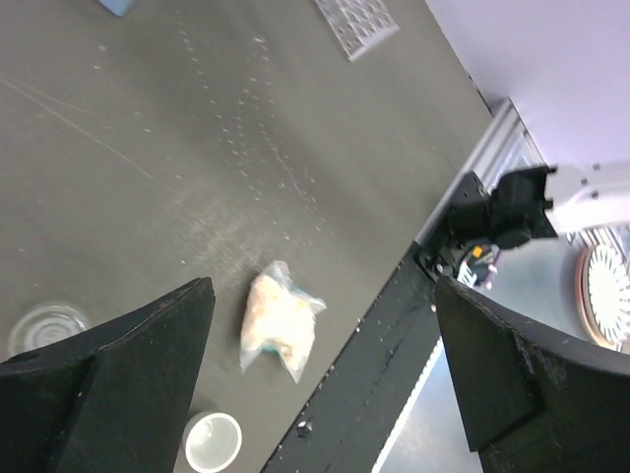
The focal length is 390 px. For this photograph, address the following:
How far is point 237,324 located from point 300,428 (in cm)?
12.6

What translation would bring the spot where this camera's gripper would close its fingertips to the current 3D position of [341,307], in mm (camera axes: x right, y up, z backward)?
(23, -61, -289)

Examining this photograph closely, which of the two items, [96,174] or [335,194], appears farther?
[335,194]

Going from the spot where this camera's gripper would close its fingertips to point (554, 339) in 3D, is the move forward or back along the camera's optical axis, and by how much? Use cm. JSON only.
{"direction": "back", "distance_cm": 6.5}

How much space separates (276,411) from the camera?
0.378 meters

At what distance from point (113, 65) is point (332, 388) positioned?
379 millimetres

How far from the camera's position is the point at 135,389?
8.9 centimetres

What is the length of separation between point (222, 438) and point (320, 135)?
12.91 inches

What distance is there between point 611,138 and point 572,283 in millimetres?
279

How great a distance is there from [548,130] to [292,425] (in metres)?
0.690

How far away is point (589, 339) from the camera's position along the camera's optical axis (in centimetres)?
76.0

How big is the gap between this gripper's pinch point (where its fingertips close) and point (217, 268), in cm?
23.6

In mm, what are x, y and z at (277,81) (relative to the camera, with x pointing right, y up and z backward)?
(-48, 174, -429)

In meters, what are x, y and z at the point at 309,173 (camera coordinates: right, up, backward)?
(-0.012, 0.072, -0.438)

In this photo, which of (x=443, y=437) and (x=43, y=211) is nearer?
(x=43, y=211)

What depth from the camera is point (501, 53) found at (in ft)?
2.182

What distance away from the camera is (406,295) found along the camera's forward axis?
496 mm

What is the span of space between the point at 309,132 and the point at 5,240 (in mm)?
301

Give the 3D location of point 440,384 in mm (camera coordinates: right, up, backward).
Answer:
(160, -196, -507)

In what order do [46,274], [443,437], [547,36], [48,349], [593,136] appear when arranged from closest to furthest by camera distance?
[48,349] → [46,274] → [443,437] → [547,36] → [593,136]

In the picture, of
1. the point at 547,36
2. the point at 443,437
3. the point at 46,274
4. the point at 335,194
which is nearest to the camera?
the point at 46,274

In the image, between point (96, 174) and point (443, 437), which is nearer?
point (96, 174)

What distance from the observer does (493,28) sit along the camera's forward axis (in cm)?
64.2

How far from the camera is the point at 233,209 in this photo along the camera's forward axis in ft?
1.250

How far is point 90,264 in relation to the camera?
1.004 ft

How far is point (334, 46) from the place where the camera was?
0.485 meters

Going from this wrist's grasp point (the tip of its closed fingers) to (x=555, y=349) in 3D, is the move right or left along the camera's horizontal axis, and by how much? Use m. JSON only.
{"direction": "right", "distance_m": 0.047}
